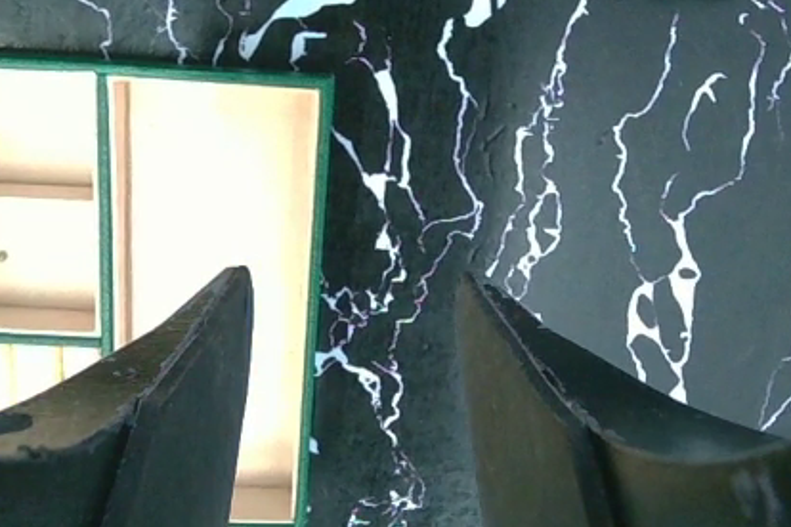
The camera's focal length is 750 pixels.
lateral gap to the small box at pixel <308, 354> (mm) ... 15 to the left
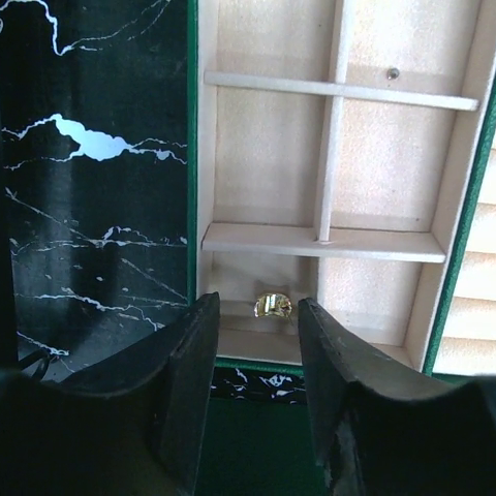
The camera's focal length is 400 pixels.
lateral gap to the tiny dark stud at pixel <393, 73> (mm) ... 43 to the right
